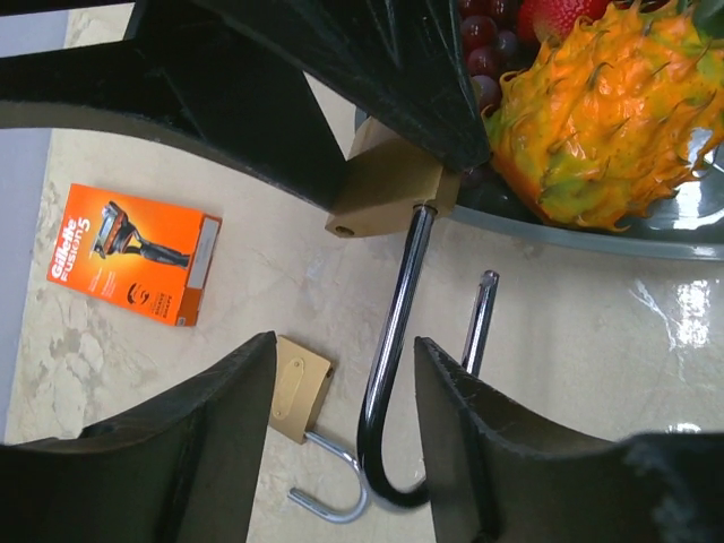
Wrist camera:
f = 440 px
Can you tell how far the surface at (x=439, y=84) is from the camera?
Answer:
Maybe 4.5 inches.
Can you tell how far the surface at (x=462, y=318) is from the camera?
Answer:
Maybe 11.8 inches.
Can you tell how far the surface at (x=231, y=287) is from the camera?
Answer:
Maybe 14.7 inches.
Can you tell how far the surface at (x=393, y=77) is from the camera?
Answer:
Maybe 4.1 inches.
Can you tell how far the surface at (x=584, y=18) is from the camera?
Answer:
Maybe 8.4 inches.
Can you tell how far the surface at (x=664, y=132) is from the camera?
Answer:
Maybe 7.4 inches.
